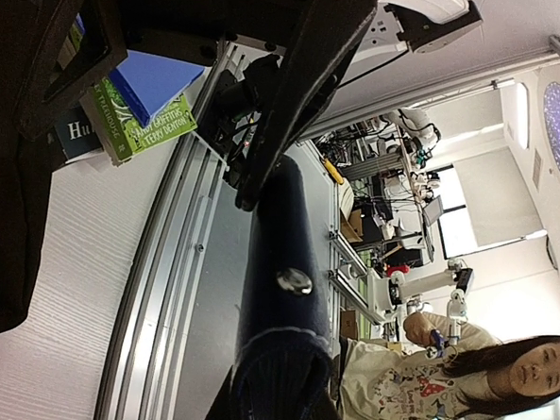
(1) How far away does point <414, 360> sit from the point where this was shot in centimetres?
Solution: Around 91.0 cm
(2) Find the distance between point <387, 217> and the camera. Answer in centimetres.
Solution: Around 356.4 cm
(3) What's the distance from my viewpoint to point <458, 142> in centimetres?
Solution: Around 497.2 cm
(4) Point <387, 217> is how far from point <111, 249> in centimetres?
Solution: Around 353.7 cm
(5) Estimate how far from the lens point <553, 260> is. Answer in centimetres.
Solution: Around 354.6 cm
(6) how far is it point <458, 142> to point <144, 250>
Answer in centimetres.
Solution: Around 579.8 cm
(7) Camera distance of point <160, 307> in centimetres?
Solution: Around 35.7 cm
